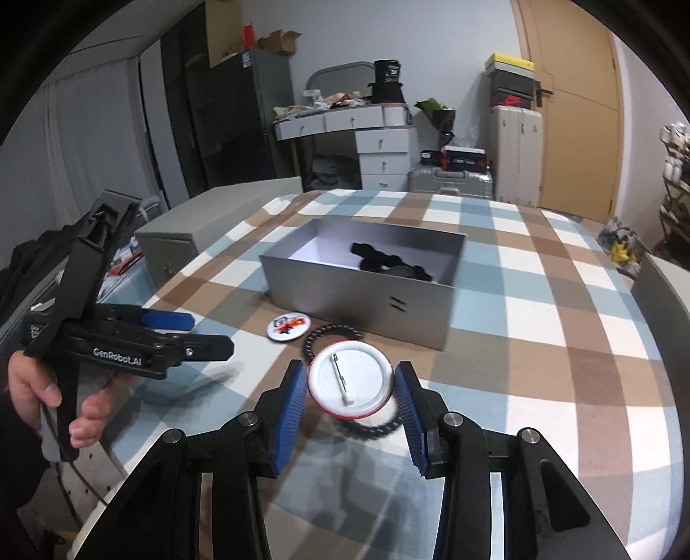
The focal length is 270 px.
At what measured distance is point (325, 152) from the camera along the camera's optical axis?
2.005m

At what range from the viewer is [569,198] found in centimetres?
146.6

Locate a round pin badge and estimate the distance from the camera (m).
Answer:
(349, 386), 0.119 m

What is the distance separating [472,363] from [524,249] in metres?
0.240

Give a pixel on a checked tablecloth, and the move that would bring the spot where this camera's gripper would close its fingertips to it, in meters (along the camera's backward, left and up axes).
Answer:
(539, 345), offset (-0.064, -0.167, -0.005)

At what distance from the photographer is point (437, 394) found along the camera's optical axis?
0.093 metres

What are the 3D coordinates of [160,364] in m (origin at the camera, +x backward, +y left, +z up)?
(-0.115, 0.105, -0.036)

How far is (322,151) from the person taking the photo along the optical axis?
2.011 meters

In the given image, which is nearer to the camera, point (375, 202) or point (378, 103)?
point (375, 202)

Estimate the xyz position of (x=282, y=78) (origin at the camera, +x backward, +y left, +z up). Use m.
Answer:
(-1.564, 0.572, 1.810)

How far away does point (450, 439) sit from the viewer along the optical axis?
0.070 metres

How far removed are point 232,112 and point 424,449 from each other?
234.4cm

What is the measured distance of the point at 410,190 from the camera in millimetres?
1345

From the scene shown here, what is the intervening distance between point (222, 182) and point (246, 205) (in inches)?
80.69

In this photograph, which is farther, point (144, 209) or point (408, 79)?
point (408, 79)

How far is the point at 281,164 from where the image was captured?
1835 mm

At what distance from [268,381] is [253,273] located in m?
0.189

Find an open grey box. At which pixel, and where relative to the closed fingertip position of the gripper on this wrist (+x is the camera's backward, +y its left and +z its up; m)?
[358, 310], offset (-0.097, -0.004, 0.027)

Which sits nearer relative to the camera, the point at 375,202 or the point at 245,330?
the point at 245,330

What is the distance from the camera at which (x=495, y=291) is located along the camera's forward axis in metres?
0.260
